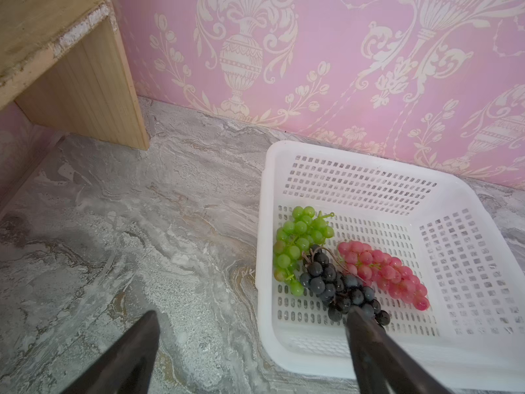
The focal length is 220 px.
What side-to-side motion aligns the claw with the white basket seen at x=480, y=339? 30.9 centimeters to the right, approximately.
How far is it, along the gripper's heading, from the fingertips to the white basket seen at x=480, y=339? 12.2 centimeters from the fingertips.
